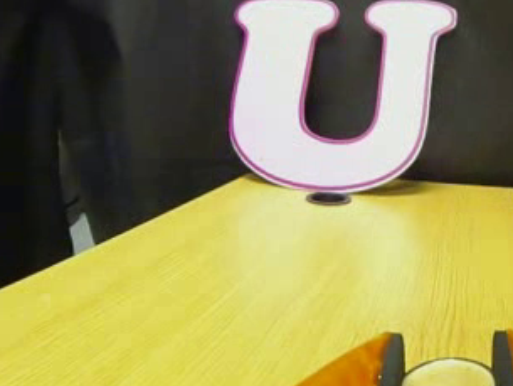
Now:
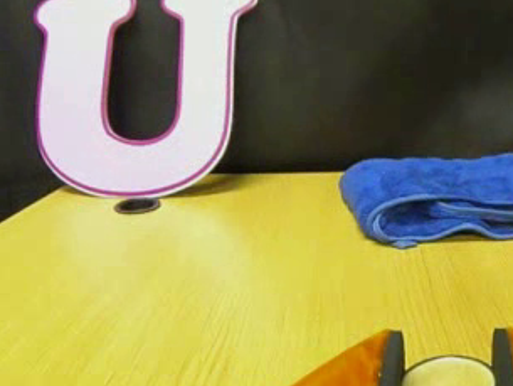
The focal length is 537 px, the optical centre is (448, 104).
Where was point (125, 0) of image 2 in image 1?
[328, 10]
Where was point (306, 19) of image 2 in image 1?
[500, 44]
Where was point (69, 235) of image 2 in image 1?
[255, 221]
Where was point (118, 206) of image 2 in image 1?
[308, 198]
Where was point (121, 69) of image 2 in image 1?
[321, 73]
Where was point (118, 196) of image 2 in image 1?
[308, 188]
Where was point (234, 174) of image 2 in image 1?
[420, 181]
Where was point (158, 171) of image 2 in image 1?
[351, 169]
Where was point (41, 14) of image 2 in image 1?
[242, 13]
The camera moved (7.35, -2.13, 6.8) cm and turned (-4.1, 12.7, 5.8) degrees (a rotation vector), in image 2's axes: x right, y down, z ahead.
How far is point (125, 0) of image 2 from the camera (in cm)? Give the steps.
Match in image 1: (328, 10)
Lens distortion: too large to triangulate
Depth by eye ≈ 55.8 cm
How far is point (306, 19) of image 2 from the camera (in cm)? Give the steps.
Match in image 1: (500, 44)
Lens distortion: too large to triangulate
Depth by eye ≈ 61.3 cm
